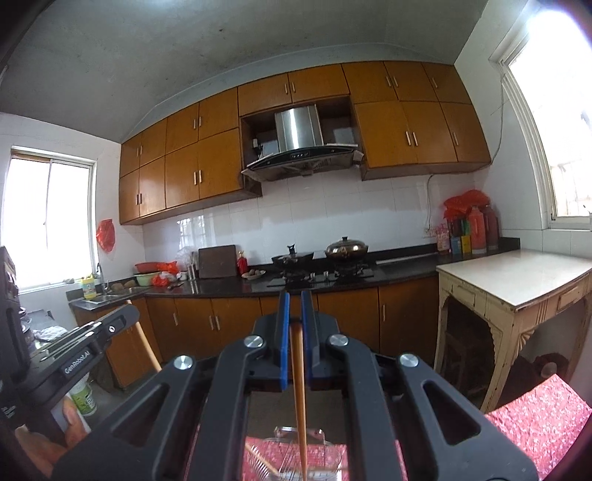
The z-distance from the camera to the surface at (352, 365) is 6.4 cm.
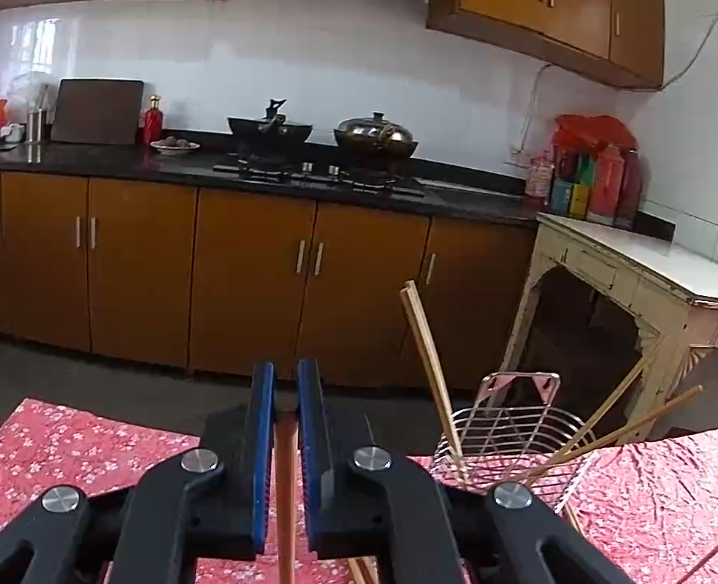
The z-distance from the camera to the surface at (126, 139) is 160.8 cm.
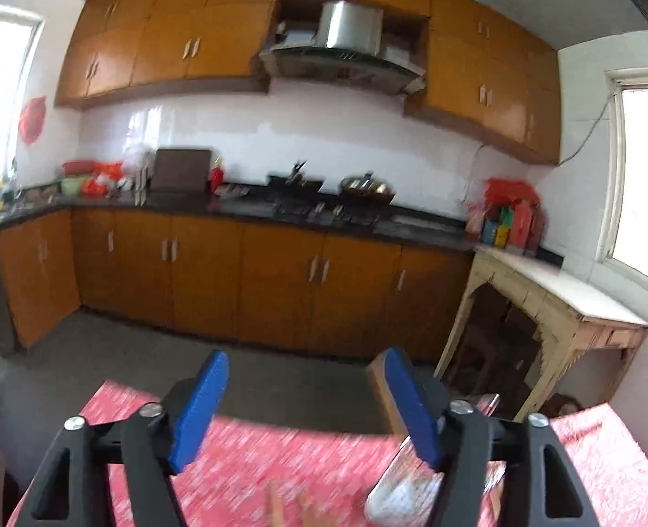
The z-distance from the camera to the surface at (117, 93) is 123.4 cm.
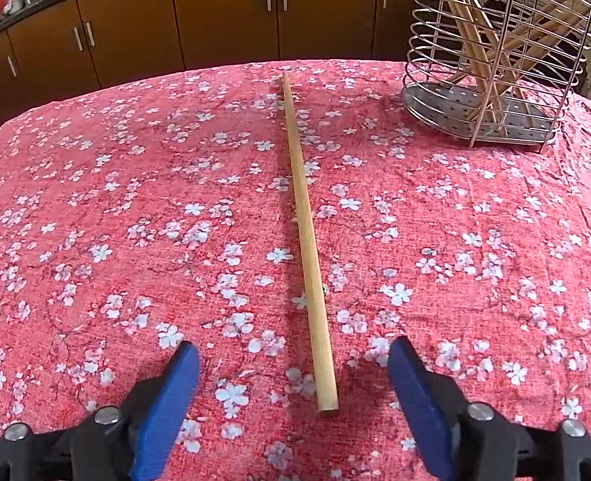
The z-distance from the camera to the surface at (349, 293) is 13.8 cm.
